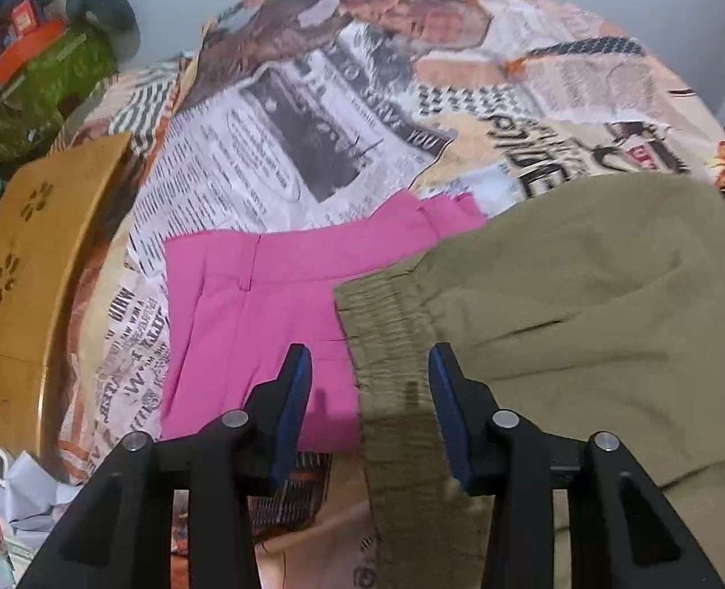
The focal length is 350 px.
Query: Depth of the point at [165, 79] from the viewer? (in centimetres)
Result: 51.1 cm.
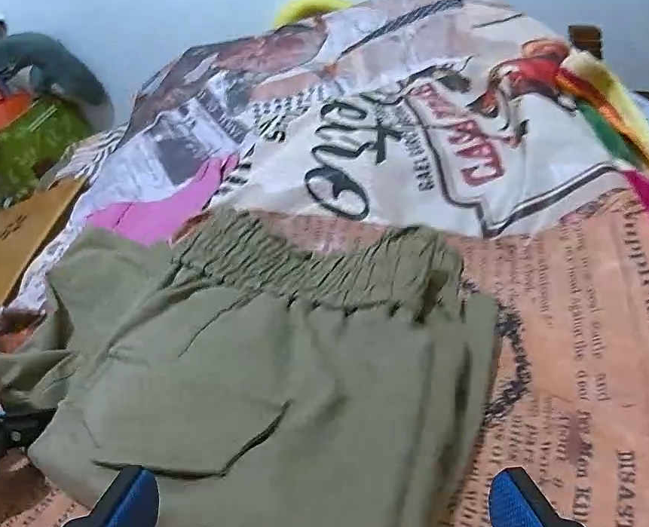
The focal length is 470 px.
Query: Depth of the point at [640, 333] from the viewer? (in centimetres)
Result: 22.2 cm.
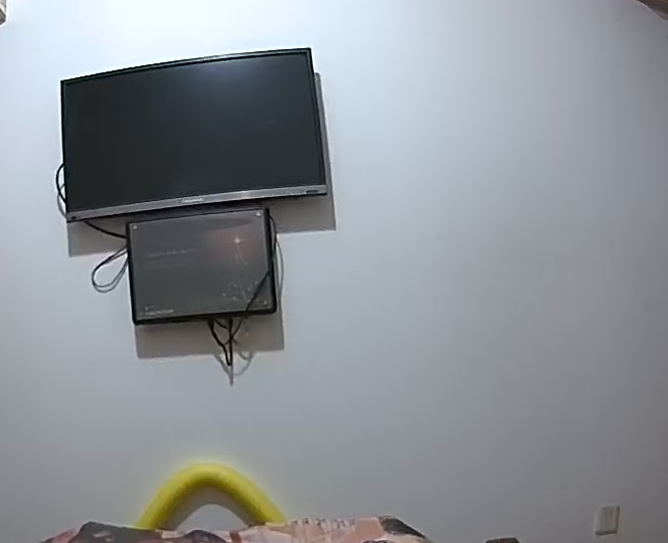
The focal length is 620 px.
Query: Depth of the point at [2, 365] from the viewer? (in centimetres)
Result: 166.9 cm.
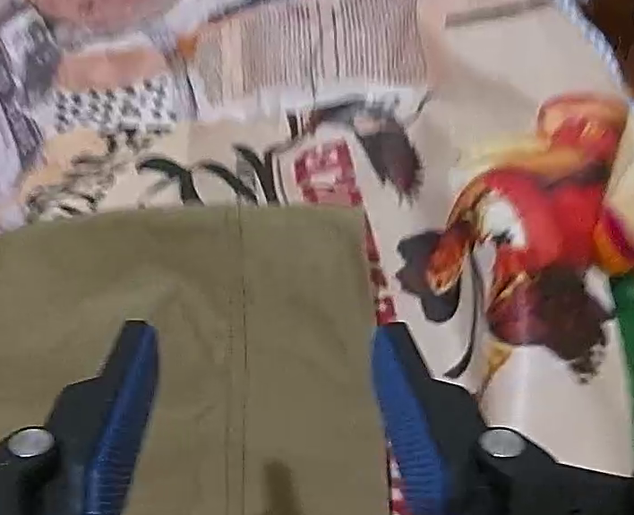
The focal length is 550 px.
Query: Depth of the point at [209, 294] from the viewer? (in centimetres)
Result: 26.2 cm.
